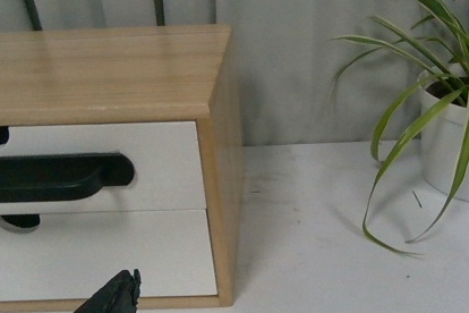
Approach-axis distance from fingertips to the drawer near [163, 167], please. [centimeters]
22.7 centimetres.
Where's the drawer near [163, 167] relative to the claw, left or right?
Left.
